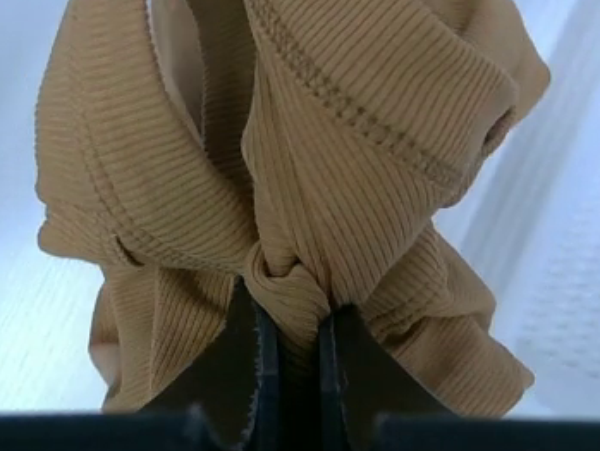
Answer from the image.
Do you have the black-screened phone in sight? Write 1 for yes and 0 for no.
0
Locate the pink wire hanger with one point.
I don't see the pink wire hanger anywhere in the frame.
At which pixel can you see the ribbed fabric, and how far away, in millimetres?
(303, 116), 108 mm
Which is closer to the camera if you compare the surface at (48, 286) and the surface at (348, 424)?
The surface at (348, 424)
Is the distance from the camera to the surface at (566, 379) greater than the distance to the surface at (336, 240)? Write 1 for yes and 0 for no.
1
